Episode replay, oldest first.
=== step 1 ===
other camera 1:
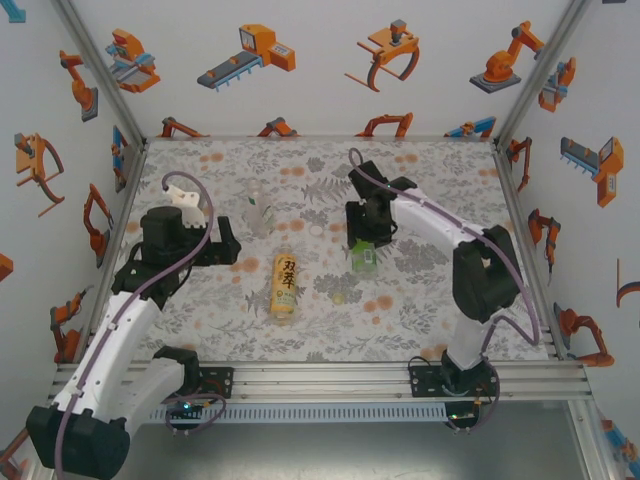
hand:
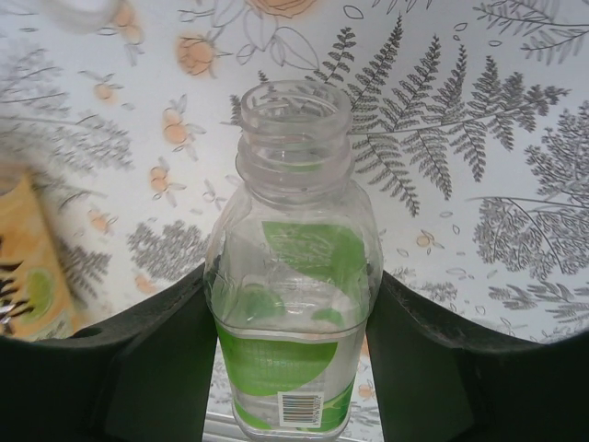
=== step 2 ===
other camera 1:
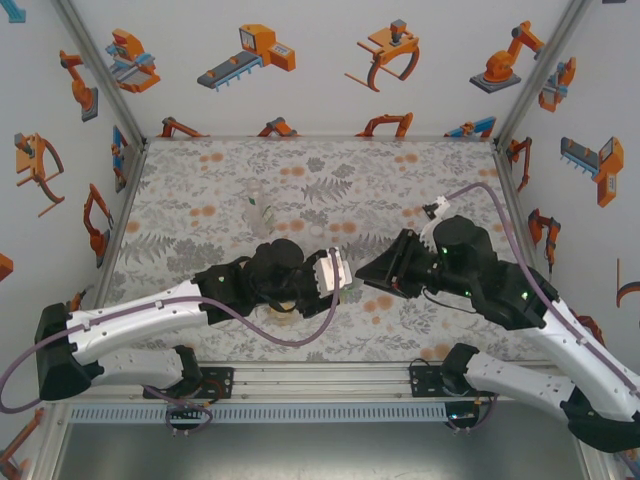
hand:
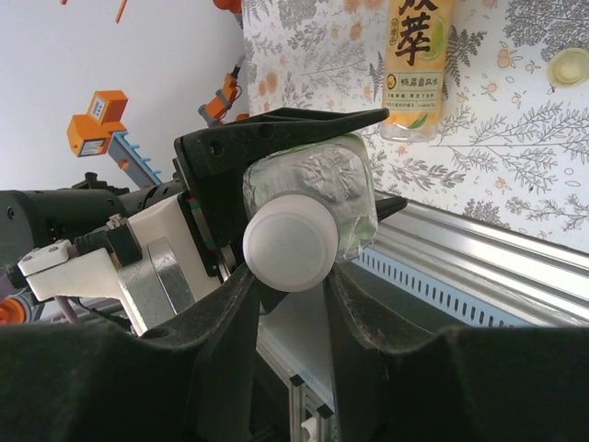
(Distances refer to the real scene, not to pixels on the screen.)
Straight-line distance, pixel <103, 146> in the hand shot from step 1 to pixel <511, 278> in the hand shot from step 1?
0.259 m
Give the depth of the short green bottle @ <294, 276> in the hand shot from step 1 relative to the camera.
0.115 m
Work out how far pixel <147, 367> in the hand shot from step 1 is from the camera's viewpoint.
0.071 m
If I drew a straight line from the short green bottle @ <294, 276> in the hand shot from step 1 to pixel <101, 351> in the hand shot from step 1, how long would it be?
0.067 m
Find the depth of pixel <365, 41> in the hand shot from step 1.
0.163 m
